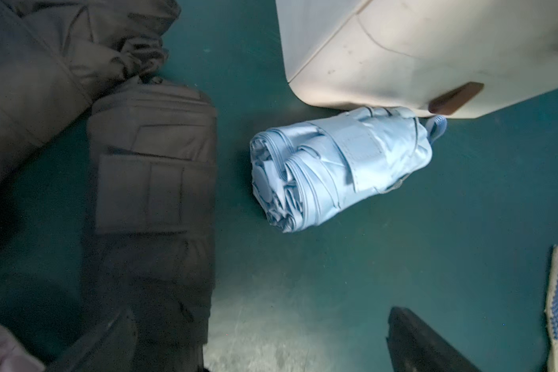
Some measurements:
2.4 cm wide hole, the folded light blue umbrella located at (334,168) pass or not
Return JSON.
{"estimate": false}
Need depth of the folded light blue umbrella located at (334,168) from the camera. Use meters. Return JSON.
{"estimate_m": 0.152}
